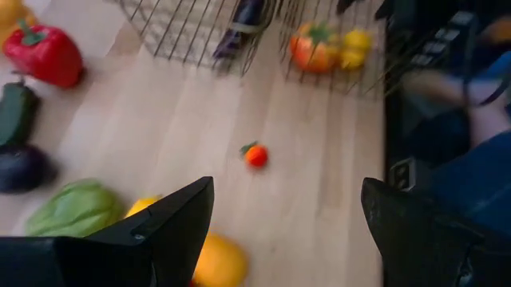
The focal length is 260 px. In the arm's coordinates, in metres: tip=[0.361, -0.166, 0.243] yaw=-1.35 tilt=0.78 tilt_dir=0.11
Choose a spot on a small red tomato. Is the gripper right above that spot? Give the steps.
Small red tomato: pixel (255, 155)
Where the gripper would land: (245, 238)
Gap right in the picture ≈ 0.009 m
Gap up in the picture ≈ 0.105 m
Picture right, in the arm's axes = (cos(yaw), sin(yaw)) = (cos(-1.35), sin(-1.35)) = (0.219, -0.976)
Picture up, in the arm's axes = (-sin(yaw), cos(yaw)) = (0.976, 0.219)
Move = gap right × picture right + gap up × picture up = 0.009 × (0.219, -0.976) + 0.105 × (0.976, 0.219) = (0.104, 0.014) m
Goal = tip + move = (0.361, -0.166) + (0.104, 0.014) = (0.465, -0.152) m
Distance to move = √(0.104² + 0.014²) = 0.105 m
Lined up (within 0.02 m)? 0.105 ≥ 0.02, so no
